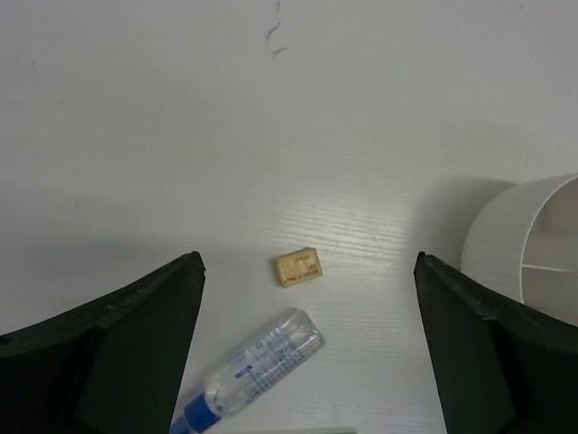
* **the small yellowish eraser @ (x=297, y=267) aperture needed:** 22 millimetres
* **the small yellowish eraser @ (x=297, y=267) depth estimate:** 315 millimetres
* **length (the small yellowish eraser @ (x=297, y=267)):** 32 millimetres
